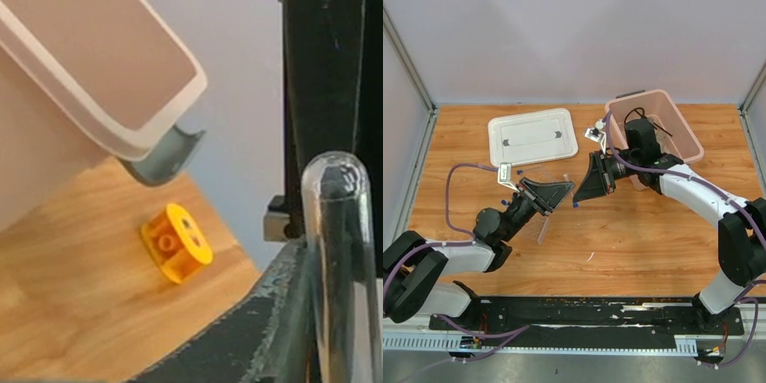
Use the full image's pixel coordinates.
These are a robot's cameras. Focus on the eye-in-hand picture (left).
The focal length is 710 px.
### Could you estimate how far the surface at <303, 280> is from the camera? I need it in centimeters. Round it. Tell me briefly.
The surface at <303, 280> is at a depth of 12 centimeters.

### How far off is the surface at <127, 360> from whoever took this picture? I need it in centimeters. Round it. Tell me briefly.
In this image, the depth of the surface at <127, 360> is roughly 51 centimeters.

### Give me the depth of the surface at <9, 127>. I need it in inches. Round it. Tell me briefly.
The estimated depth of the surface at <9, 127> from the camera is 15 inches.

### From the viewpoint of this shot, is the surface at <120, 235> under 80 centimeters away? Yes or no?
Yes

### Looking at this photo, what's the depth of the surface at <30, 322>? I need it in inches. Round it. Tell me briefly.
The surface at <30, 322> has a depth from the camera of 18 inches.

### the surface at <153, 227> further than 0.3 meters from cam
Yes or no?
Yes

